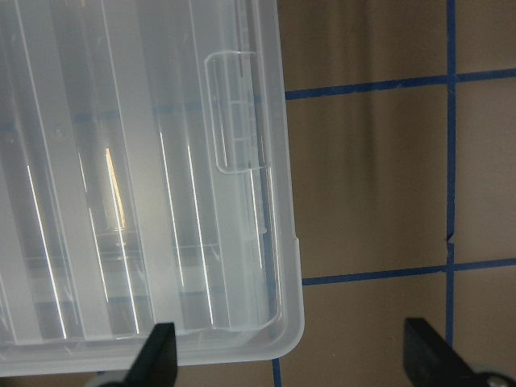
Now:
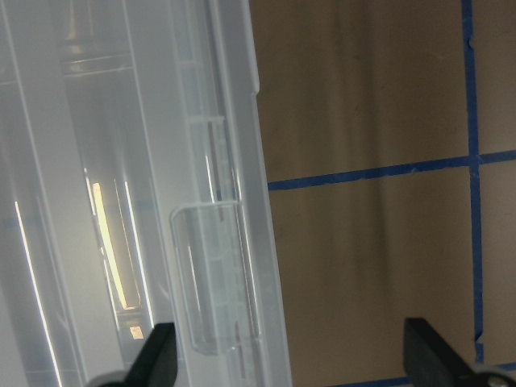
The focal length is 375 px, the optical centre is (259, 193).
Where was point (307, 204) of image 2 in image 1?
[307, 113]
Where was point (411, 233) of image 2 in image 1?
[395, 142]
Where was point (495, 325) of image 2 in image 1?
[464, 227]
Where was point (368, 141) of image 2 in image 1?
[361, 58]
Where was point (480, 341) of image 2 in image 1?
[451, 241]
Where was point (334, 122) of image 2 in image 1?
[333, 41]
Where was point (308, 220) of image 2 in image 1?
[307, 128]
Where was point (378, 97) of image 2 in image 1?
[371, 20]
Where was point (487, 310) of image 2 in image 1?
[458, 213]
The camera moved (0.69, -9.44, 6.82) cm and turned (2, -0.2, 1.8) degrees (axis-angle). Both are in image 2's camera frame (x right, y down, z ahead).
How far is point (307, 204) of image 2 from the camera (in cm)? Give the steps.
In image 1: (307, 113)
Lens distortion: small
Without the rotation = (307, 113) rotated by (-2, 0.2, -1.8) degrees = (306, 125)
Disparity in y = 125 - 204 = -79 px
Pixels from centre = 125 - 193 = -68 px
Depth = (focal length * move down - pixels from centre * move ahead) / disparity = (375 * (-9.44) - (-68) * 6.82) / (-79) = (-3540 - (-463.76)) / (-79) = -3076.24 / (-79) = 38.9 cm
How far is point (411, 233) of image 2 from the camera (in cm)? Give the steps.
In image 1: (395, 142)
Lens distortion: small
Without the rotation = (395, 142) rotated by (-2, 0.2, -1.8) degrees = (394, 151)
Disparity in y = 151 - 233 = -82 px
Pixels from centre = 151 - 193 = -42 px
Depth = (focal length * move down - pixels from centre * move ahead) / disparity = (375 * (-9.44) - (-42) * 6.82) / (-82) = (-3540 - (-286.44)) / (-82) = -3253.56 / (-82) = 39.7 cm
